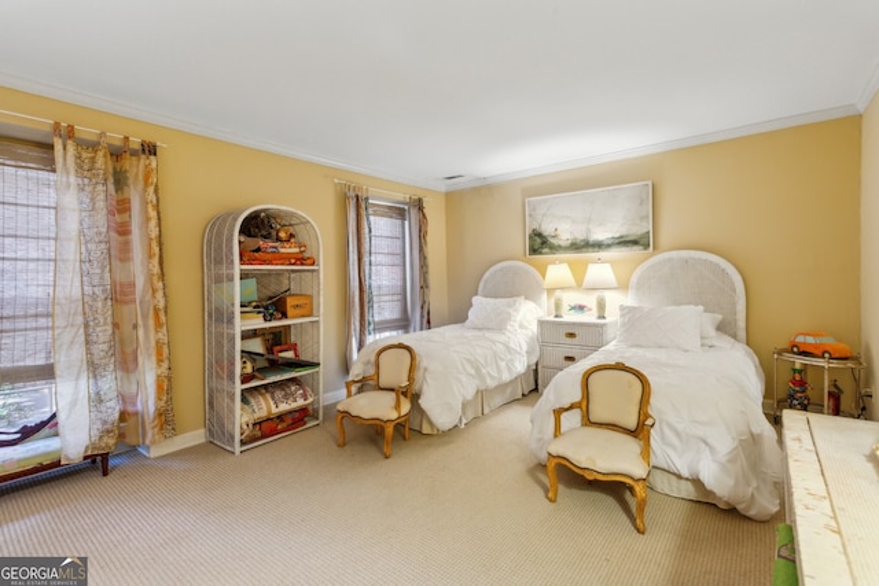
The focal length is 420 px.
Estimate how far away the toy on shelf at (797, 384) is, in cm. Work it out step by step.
Opposite edges: (801, 365), (798, 409)
Actual size ≈ 36.2 cm
Size in the image = √((801 − 798)² + (409 − 365)²) = 44 px
Depth = focal length × actual size / size in the image = 420 × 36.2 / 44 = 345.5 cm
